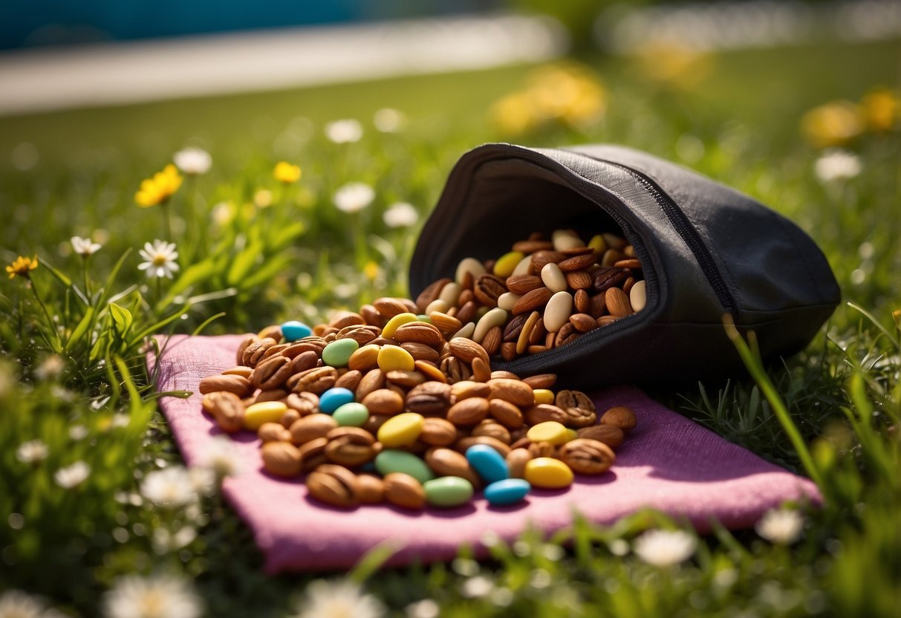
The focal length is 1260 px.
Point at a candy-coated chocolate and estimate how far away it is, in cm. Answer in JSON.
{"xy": [402, 465], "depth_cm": 50.6}
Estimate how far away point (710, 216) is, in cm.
58.9
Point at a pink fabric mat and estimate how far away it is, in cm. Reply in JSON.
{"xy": [436, 533], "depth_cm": 47.5}
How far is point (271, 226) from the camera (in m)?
0.722
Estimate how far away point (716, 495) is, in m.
0.495
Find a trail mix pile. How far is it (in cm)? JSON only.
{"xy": [434, 386], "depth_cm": 53.8}
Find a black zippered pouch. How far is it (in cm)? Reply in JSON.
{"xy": [668, 244], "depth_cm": 54.2}
